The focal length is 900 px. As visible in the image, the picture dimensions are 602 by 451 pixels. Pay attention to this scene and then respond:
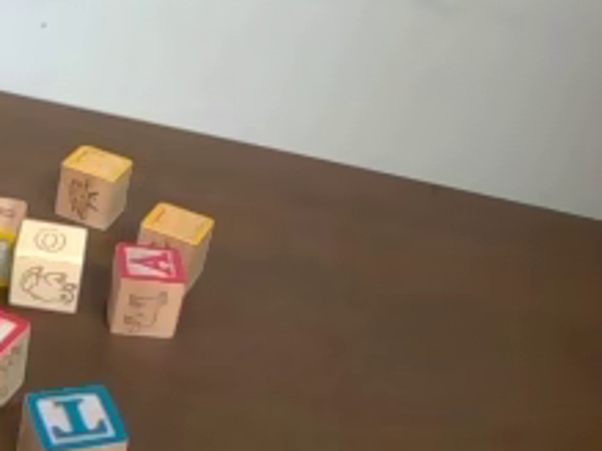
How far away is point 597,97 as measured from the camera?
628mm

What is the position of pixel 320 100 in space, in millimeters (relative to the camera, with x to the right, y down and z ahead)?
(12, -85, 618)

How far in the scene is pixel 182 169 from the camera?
568 millimetres

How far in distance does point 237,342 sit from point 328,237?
0.442ft

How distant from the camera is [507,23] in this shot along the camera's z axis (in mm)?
599

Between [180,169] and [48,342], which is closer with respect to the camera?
[48,342]

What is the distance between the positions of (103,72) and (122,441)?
354 millimetres

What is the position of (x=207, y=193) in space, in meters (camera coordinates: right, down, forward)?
(-0.059, -0.019, 0.547)

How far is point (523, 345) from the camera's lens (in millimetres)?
493

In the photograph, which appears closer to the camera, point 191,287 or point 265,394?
point 265,394

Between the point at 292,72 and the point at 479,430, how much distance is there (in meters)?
0.288

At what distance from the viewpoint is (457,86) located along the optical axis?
2.027 ft

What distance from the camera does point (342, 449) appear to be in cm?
37.6

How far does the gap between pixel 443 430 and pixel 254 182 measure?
0.227m

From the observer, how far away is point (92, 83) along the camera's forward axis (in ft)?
1.976

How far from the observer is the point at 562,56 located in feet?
2.007

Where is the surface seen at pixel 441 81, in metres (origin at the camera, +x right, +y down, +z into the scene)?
(0.093, -0.097, 0.616)

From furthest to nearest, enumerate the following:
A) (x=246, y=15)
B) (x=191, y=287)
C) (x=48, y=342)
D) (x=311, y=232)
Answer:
(x=246, y=15)
(x=311, y=232)
(x=191, y=287)
(x=48, y=342)

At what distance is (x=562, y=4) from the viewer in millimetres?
594

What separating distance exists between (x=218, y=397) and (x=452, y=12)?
1.074 feet

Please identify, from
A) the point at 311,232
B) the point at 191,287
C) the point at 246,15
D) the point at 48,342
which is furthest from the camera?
the point at 246,15

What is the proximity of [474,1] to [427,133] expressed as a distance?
0.095 metres

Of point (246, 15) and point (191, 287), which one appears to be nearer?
point (191, 287)
